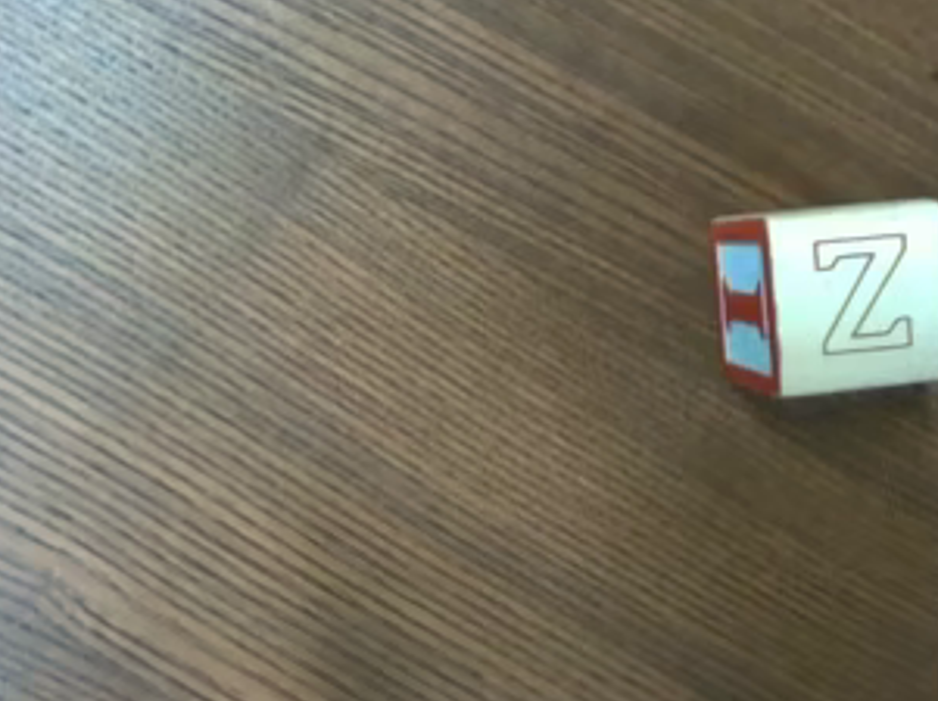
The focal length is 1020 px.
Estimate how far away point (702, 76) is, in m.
0.191
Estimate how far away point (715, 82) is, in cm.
19.2
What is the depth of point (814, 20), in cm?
19.3
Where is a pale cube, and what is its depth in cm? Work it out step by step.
Position in the image: (833, 272)
Edge pixels: (827, 210), (844, 390)
Apparent size = √((844 - 827)² + (390 - 210)²) = 181 px
Physical size ≈ 2.9 cm
Depth = focal length · physical size / apparent size = 1020 · 2.9 / 181 = 16.3 cm
